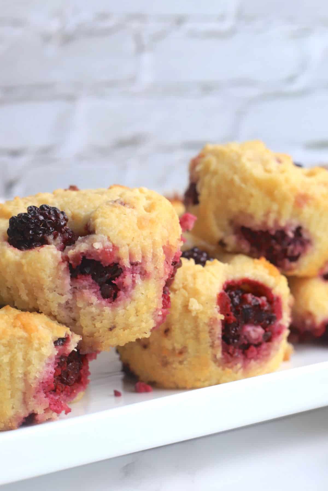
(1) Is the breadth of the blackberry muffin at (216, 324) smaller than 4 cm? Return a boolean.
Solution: false
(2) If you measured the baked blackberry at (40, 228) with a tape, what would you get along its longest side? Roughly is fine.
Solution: 2 cm
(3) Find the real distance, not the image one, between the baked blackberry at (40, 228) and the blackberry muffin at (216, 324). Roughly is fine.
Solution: 8 cm
